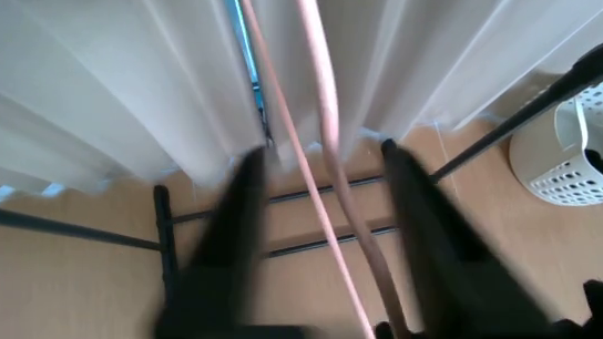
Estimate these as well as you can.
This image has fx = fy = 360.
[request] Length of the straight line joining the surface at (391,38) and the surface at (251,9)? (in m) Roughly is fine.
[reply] 0.36 m
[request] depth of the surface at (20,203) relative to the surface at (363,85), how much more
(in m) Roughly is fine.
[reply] 0.45 m
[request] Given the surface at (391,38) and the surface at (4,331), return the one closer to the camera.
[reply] the surface at (391,38)
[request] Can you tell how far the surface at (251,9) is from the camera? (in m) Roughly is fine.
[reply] 0.46 m
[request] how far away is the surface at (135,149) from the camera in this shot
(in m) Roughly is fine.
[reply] 0.92 m
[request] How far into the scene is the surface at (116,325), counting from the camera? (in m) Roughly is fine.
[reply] 1.05 m
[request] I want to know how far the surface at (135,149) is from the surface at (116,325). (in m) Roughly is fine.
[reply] 0.54 m
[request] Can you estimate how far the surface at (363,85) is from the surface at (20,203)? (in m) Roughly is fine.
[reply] 1.16 m
